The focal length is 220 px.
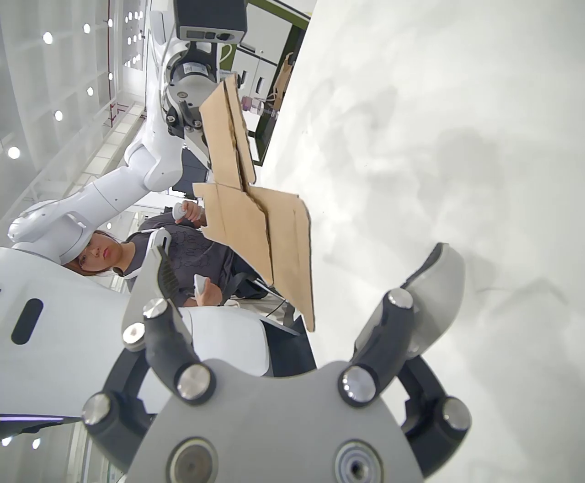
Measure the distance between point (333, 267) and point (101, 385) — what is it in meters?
0.428

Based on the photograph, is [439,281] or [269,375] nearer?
[439,281]

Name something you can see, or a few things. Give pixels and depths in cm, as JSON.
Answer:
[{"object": "carton", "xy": [256, 220], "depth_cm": 15.9}]

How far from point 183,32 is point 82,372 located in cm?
48.3

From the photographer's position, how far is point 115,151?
17.753 ft

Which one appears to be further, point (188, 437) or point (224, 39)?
point (224, 39)

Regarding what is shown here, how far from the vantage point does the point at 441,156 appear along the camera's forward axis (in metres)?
0.210

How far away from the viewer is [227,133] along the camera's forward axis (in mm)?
162

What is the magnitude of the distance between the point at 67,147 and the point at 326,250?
6.816 meters

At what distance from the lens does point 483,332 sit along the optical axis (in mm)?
164

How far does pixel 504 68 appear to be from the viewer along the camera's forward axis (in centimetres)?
16.0

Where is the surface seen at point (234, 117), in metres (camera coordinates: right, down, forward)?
(-0.035, -0.079, 0.151)

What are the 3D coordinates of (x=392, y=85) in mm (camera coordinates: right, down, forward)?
(141, -188, 271)

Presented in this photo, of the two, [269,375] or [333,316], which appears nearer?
[333,316]

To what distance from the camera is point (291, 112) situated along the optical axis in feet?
1.853

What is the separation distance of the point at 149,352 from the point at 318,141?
0.440 m

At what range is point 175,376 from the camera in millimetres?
60

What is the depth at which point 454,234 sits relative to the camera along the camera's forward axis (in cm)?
19.4
